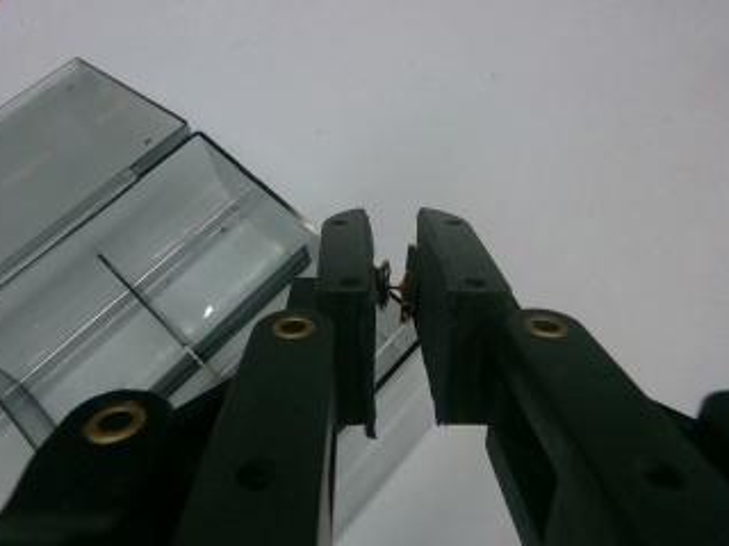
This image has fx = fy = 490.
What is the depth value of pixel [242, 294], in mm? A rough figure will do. 215 millimeters
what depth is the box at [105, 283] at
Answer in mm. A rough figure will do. 215 millimeters
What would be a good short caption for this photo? Gripper beside a clear compartment box
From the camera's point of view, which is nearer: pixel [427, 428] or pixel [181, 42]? pixel [427, 428]
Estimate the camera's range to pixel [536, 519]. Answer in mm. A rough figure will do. 68 millimeters
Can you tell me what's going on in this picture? A dark two-fingered gripper holds a small copper-coloured item between its tips, with a clear divided plastic box lying open on a white surface beside it.
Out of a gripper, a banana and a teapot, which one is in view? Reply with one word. Gripper
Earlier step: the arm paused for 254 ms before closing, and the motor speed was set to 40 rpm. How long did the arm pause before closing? 254 ms
